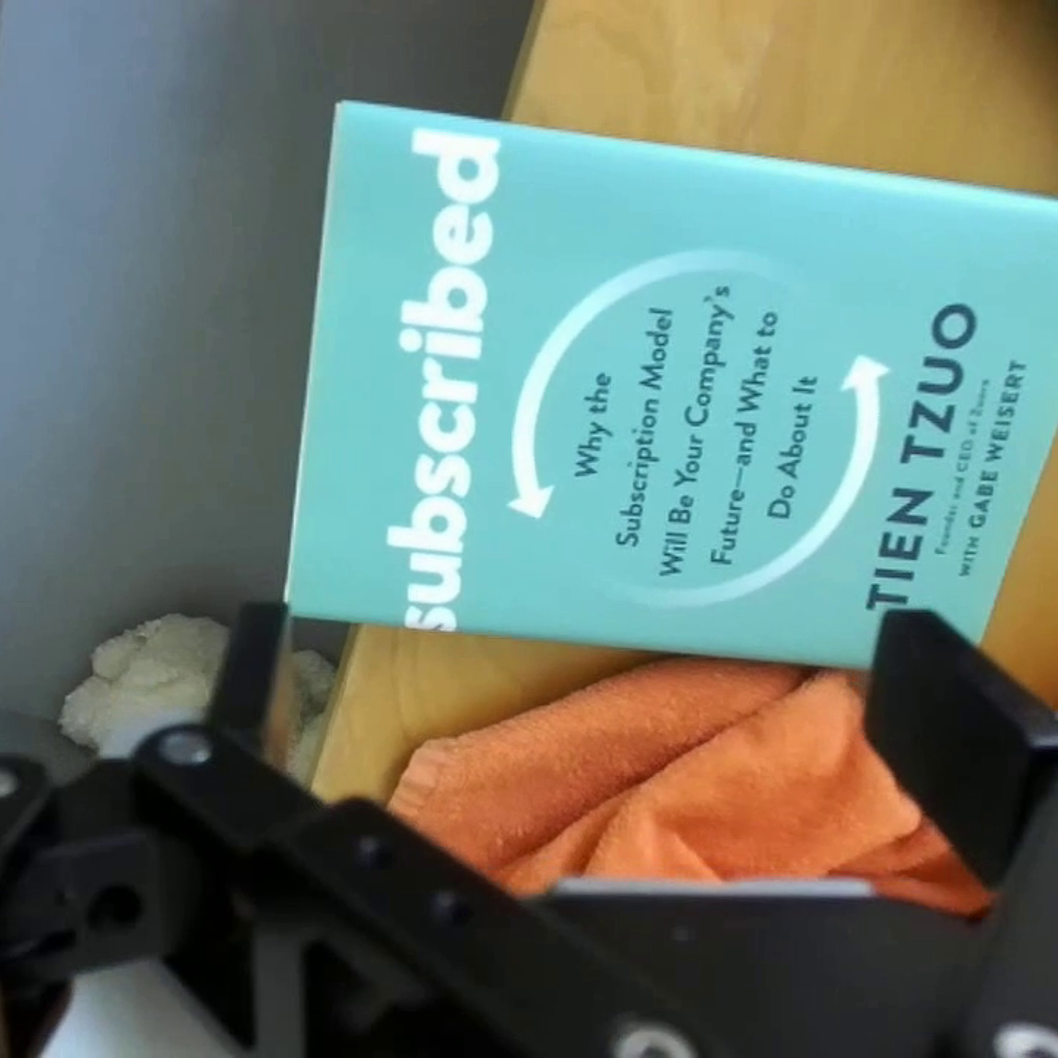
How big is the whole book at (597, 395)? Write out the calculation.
Real span ≈ 23.3 cm
Opposite edges: (311, 356), (1046, 458)
Span in the image = √((1046 − 311)² + (458 − 356)²) = 742 px
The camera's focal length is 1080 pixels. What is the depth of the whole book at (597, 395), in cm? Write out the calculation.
Depth = focal length × real span / span in the image = 1080 × 23.3 / 742 = 33.9 cm
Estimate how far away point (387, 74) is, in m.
0.536
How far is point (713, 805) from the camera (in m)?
0.373
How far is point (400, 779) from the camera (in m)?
0.406
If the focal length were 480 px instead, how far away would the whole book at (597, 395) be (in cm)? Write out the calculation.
Depth = focal length × real span / span in the image = 480 × 23.3 / 742 = 15.1 cm
